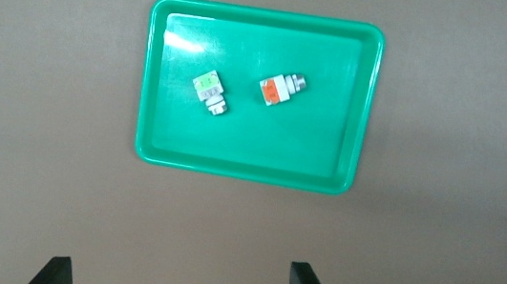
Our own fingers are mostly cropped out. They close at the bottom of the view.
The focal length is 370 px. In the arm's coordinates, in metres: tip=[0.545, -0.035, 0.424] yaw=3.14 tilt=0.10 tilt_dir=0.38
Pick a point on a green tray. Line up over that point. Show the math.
Green tray: at (300, 143)
Where the gripper would land: (224, 147)
Offset right in the picture ≈ 0.118 m
Offset up in the picture ≈ 0.006 m
Picture right, in the arm's axes = (cos(yaw), sin(yaw)) = (cos(3.14), sin(3.14)) = (-1.000, 0.002)
Picture up, in the arm's axes = (-sin(yaw), cos(yaw)) = (-0.002, -1.000)
Move = offset right · picture right + offset up · picture up = 0.118 · (-1.000, 0.002) + 0.006 · (-0.002, -1.000) = (-0.118, -0.006) m
Goal = tip + move = (0.545, -0.035) + (-0.118, -0.006) = (0.427, -0.041) m
Distance to move = √((-0.118)² + (-0.006)²) = 0.118 m
Lined up already (within 0.02 m)? 0.118 ≥ 0.02, so no
